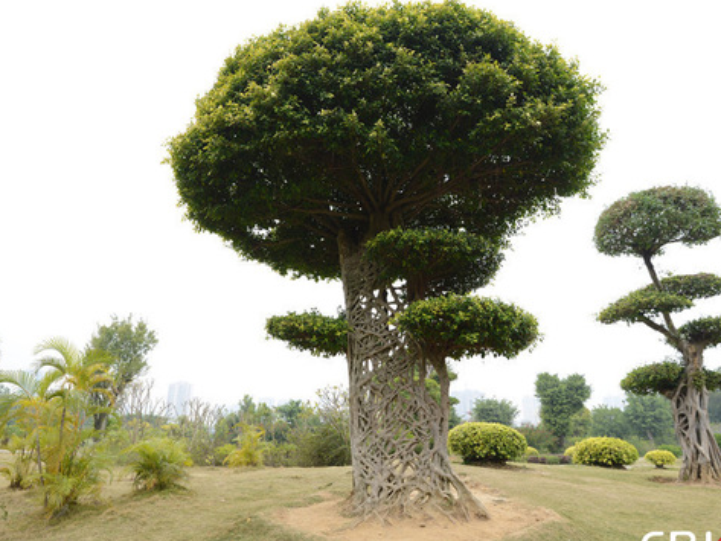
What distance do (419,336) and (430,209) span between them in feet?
10.3

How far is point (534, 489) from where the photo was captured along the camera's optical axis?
9647 millimetres

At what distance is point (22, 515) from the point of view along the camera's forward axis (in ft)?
24.1

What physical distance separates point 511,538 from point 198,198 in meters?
6.58

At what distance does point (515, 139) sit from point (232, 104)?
419 centimetres

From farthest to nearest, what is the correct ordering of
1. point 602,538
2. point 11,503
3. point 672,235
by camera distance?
point 672,235
point 11,503
point 602,538

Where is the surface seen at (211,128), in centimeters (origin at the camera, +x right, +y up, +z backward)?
(-221, 210, -684)

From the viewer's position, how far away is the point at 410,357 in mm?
7581

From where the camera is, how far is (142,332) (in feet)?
107

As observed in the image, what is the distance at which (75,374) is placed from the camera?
7.31 meters

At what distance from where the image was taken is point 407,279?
25.9 feet

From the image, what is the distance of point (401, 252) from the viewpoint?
7039 mm

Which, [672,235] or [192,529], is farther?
[672,235]

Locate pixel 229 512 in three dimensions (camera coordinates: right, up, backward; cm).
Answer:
(-214, -394, -755)

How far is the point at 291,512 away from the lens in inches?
290

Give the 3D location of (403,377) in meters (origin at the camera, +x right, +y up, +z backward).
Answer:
(0.69, -1.72, -7.57)

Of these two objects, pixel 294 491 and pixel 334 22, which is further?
pixel 294 491

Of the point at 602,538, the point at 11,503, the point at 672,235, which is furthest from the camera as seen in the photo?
the point at 672,235

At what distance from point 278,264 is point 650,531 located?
306 inches

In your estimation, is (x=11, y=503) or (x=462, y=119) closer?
(x=462, y=119)

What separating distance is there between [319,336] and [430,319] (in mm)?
1844

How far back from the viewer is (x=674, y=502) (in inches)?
365

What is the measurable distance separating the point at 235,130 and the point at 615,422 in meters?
56.6
